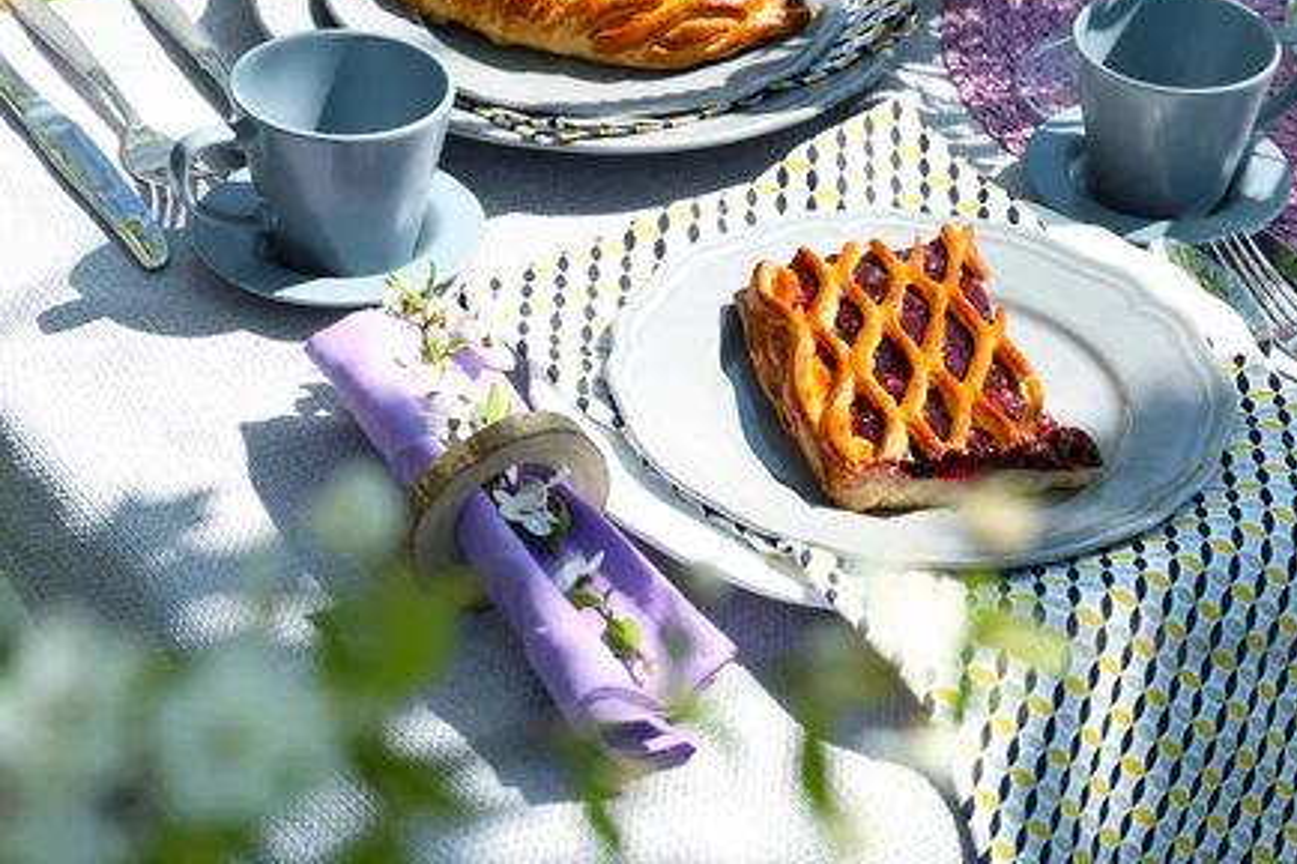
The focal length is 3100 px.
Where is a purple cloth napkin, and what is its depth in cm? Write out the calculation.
Location: (533, 569)
Edge pixels: (336, 324), (694, 748)
Size in pixels = sqrt((694 - 336)**2 + (748 - 324)**2) = 555 px
Actual size ~ 16.3 cm
Depth = focal length * actual size / size in pixels = 3100 * 16.3 / 555 = 91.0 cm
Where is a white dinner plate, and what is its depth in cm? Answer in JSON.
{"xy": [724, 130], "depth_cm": 113.8}
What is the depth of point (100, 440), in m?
0.984
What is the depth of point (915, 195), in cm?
109.7
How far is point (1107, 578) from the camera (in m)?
0.940
